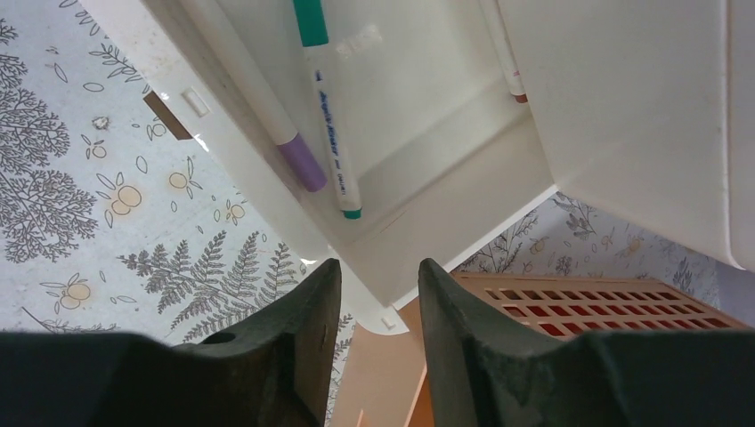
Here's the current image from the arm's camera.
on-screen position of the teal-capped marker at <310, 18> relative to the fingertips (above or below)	above
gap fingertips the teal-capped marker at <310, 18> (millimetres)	116
